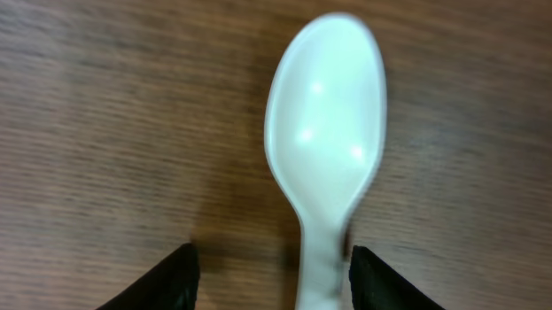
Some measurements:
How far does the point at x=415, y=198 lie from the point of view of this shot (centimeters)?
That's 10.4 cm.
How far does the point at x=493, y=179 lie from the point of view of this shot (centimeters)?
That's 10.4 cm.
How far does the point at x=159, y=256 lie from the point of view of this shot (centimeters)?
That's 10.1 cm.
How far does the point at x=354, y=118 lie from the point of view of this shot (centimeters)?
That's 8.8 cm.
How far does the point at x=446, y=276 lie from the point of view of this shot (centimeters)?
That's 11.4 cm.
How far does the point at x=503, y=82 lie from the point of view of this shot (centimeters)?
That's 9.5 cm.
